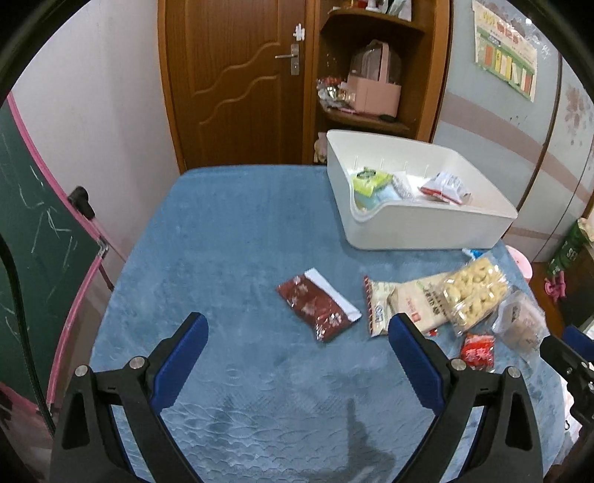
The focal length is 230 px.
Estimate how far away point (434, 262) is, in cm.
27.3
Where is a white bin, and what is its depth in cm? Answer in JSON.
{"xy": [419, 223], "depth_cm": 24.9}
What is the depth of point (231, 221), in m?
0.320
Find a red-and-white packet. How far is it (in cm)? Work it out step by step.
Position in the image: (308, 294)
Edges: (300, 317), (334, 289)
Size in pixels = √((334 − 300)² + (317 − 289)²) = 44 px
Physical size ≈ 4.6 cm
Depth = focal length × physical size / size in pixels = 230 × 4.6 / 44 = 24.0 cm
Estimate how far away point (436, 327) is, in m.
0.206
